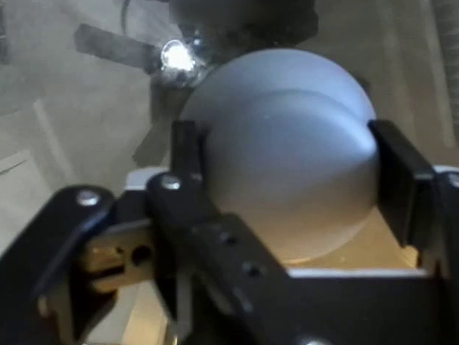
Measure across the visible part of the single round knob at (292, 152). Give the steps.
Actual size ~ 6.0 cm
Edge pixels: (255, 52), (329, 252)
Size in the image = sqrt((329 - 255)**2 + (252 - 52)**2) = 213 px
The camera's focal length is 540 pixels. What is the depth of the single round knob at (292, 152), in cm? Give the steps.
Distance from the camera = focal length * actual size / size in the image = 540 * 6.0 / 213 = 15.2 cm
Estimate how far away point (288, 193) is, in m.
0.143
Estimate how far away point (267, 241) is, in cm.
14.8
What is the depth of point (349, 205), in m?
0.144
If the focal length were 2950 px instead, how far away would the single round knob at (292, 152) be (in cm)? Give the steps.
Distance from the camera = focal length * actual size / size in the image = 2950 * 6.0 / 213 = 83.1 cm
